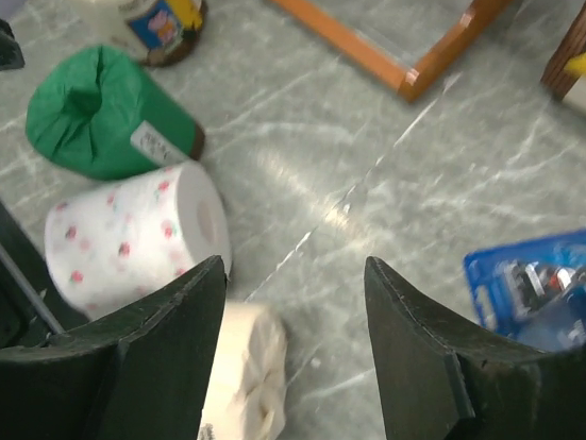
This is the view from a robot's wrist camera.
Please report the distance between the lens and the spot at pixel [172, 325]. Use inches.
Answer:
3.7 in
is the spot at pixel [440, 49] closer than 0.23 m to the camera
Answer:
No
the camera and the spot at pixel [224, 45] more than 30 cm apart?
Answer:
Yes
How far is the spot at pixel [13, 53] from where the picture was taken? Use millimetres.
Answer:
206 mm
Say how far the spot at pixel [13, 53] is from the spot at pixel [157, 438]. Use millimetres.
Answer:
204 mm
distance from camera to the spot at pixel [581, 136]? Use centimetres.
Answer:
36.4 cm
